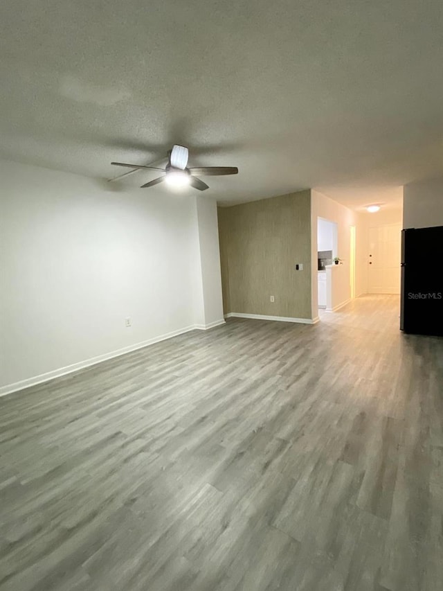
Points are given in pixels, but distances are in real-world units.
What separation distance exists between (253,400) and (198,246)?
10.7ft

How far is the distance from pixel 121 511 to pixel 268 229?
505cm

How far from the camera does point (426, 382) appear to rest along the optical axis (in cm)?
275

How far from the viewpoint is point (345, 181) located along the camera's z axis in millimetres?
4445

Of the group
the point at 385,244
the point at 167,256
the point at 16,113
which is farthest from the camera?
the point at 385,244

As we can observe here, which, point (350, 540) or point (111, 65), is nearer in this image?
point (350, 540)

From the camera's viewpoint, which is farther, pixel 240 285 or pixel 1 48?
pixel 240 285

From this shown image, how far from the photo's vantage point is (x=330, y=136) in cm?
273

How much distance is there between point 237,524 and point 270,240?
16.1 feet

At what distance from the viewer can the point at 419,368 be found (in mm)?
3100

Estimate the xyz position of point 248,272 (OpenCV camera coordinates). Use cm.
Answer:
(61, -51, 607)

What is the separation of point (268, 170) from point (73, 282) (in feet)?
9.85

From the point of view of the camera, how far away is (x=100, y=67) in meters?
1.67

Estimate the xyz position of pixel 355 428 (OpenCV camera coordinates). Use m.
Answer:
(1.02, 1.01, 2.08)

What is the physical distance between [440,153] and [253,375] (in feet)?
11.4

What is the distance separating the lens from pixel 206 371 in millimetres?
3328

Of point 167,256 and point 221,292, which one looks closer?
point 167,256

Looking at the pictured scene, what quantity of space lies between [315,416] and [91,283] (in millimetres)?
3184

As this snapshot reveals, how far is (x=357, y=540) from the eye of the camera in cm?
126

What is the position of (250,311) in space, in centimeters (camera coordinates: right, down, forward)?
(67, 36, 620)

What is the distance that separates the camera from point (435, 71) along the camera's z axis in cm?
183

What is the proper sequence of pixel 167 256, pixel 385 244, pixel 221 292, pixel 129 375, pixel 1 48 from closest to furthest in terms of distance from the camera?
pixel 1 48
pixel 129 375
pixel 167 256
pixel 221 292
pixel 385 244

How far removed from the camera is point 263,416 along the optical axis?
2.30 m
